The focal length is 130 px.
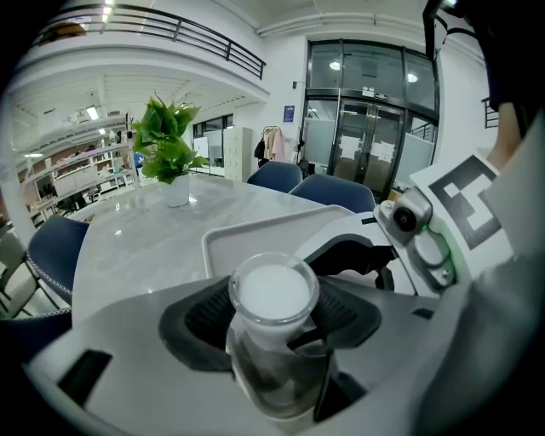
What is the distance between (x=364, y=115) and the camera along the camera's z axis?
2277mm

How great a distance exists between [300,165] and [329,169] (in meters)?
0.825

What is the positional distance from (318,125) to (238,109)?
278.6 centimetres

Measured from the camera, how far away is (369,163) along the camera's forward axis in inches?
106.14

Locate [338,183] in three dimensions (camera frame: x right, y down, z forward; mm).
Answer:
(284, -136, 503)

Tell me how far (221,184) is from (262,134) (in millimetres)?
3264

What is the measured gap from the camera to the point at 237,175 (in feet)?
13.455

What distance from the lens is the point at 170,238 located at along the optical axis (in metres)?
0.236

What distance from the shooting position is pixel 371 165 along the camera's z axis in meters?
2.676

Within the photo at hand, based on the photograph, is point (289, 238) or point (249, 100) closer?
point (289, 238)

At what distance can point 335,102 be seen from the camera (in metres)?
2.471

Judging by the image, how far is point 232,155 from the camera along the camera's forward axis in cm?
389.6

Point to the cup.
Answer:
[275, 298]

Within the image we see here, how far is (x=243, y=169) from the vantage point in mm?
3941

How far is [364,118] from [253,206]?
383.7 centimetres

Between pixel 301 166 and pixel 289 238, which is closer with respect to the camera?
pixel 289 238

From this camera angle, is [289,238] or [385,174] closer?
[289,238]

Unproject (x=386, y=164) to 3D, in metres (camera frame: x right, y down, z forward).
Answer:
(2.863, -1.270, 2.466)
